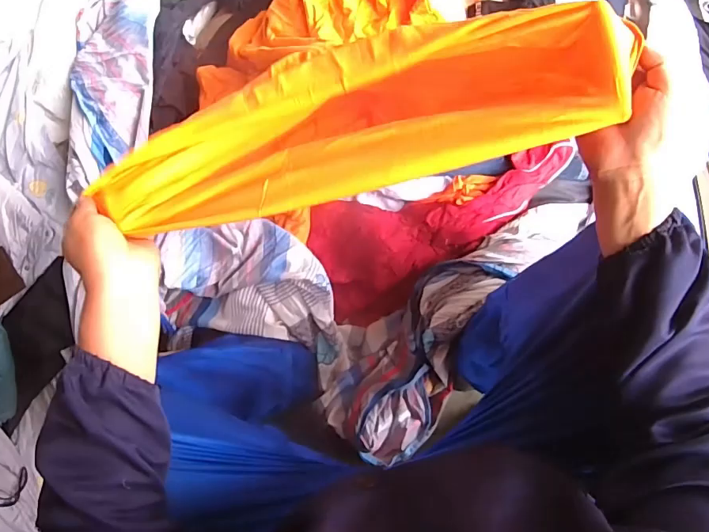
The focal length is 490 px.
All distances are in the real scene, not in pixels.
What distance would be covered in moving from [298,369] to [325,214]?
10.69 inches

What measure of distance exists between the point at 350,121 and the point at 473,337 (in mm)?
385

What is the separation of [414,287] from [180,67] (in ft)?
1.845

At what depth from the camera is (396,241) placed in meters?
0.808

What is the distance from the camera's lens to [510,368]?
477 mm

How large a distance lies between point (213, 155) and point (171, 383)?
0.975ft

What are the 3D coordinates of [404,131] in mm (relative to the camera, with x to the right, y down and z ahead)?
(40, -103, 365)

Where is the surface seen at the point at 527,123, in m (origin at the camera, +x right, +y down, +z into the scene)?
(0.130, -0.105, 0.334)

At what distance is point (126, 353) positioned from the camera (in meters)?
0.364

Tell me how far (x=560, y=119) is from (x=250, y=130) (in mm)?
261

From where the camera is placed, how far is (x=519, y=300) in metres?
0.515

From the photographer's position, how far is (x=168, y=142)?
1.375ft

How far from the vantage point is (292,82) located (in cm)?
39.5

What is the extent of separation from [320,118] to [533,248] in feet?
1.383

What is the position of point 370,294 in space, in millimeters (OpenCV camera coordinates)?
(28, 50, 848)

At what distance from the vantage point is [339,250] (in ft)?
2.755

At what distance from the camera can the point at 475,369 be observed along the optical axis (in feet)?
2.406

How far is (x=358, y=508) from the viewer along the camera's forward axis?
34.5 centimetres
